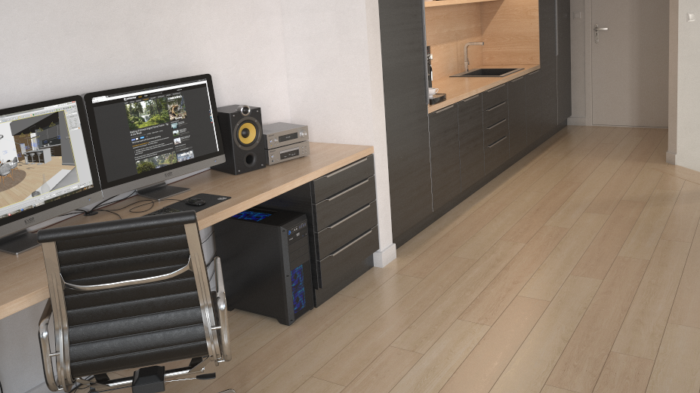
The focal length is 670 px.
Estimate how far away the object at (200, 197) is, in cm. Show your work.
Edge pixels: (156, 212), (230, 197)
True span ≈ 34.0 cm
Span in pixels = √((230 − 156)² + (212 − 197)²) = 76 px
Depth = focal length × true span / span in pixels = 670 × 34.0 / 76 = 299.7 cm
